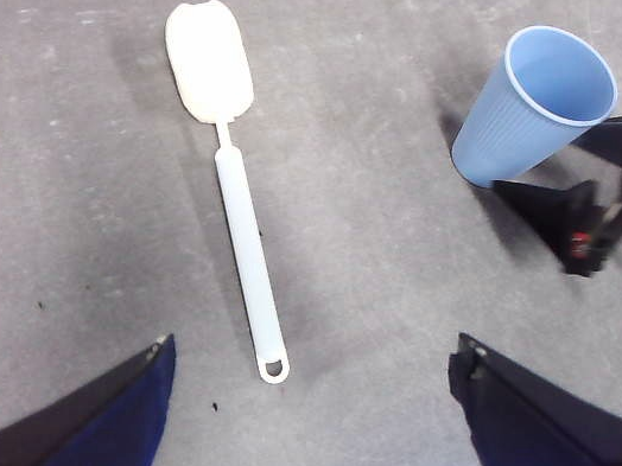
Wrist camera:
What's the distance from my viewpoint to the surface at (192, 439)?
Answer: Estimated at 83 mm.
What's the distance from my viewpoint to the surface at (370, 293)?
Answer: Estimated at 386 mm.
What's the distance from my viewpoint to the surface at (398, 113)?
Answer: Estimated at 466 mm.
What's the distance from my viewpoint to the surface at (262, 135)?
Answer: Estimated at 428 mm.
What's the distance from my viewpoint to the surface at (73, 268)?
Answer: Estimated at 351 mm.
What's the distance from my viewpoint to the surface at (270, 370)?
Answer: Estimated at 347 mm.
